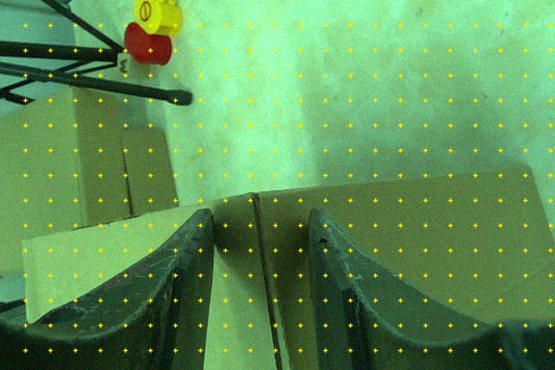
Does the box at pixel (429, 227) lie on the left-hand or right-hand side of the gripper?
right
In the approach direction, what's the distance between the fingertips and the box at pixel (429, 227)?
24 millimeters
